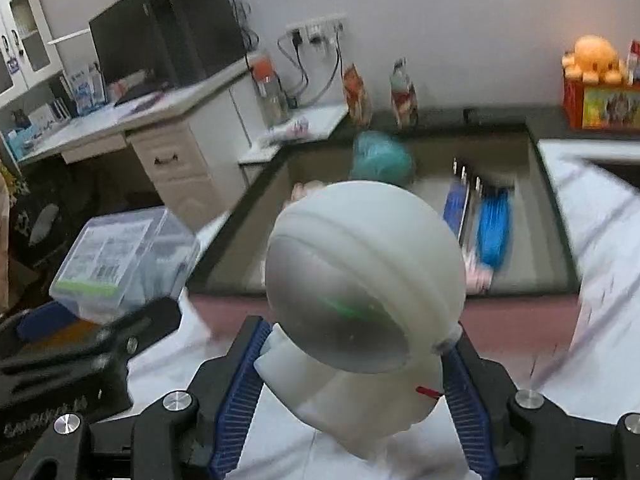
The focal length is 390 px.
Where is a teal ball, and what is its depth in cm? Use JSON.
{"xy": [383, 156], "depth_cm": 39.4}
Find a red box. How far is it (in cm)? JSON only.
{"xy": [614, 106], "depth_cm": 93.4}
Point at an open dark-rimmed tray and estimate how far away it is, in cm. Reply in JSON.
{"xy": [554, 207], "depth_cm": 25.9}
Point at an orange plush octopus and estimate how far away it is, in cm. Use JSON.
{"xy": [592, 55], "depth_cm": 88.8}
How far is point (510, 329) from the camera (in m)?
0.22
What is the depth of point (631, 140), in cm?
92.6
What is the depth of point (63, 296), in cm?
17.0
